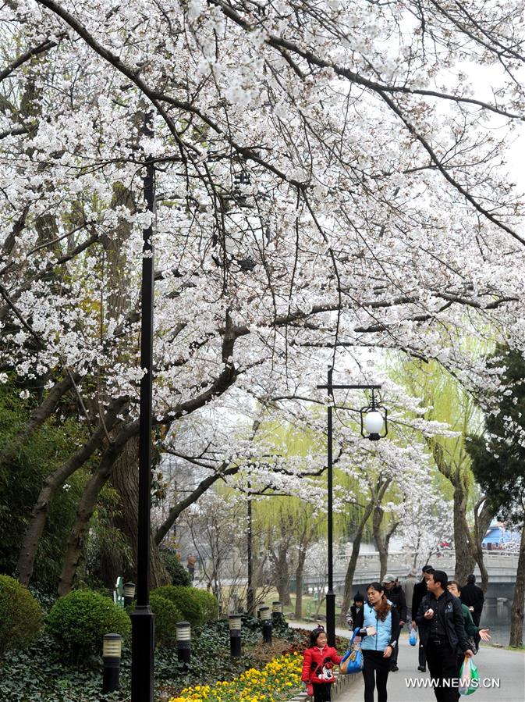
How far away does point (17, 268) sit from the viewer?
11.2m

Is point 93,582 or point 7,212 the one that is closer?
point 7,212

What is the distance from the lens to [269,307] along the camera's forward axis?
11.1 metres

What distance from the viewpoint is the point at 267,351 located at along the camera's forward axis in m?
14.2

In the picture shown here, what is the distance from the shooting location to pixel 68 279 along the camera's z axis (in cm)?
1431

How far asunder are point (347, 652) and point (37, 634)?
417cm

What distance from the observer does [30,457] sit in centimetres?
1391

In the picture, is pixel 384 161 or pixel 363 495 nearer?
pixel 384 161

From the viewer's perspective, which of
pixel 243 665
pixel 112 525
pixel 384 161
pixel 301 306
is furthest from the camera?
pixel 112 525

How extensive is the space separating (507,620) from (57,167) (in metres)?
46.7

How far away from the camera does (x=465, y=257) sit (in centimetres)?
1182

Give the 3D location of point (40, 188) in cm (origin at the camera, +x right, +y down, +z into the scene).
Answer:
(-280, -205, 1038)

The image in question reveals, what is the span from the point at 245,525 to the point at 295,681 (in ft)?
58.9

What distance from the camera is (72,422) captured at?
672 inches

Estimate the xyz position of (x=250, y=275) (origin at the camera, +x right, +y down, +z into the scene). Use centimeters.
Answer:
(-15, -91, 988)

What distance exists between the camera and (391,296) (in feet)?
35.3

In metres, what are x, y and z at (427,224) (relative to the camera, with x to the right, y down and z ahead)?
(1.81, -1.39, 9.02)

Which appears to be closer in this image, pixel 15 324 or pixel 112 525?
pixel 15 324

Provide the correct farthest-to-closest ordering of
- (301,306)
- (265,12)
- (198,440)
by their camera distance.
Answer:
(198,440)
(301,306)
(265,12)

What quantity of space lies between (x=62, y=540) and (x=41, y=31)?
885 centimetres

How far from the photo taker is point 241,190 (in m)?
8.28

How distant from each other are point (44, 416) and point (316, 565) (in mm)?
38287

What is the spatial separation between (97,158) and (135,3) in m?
1.38
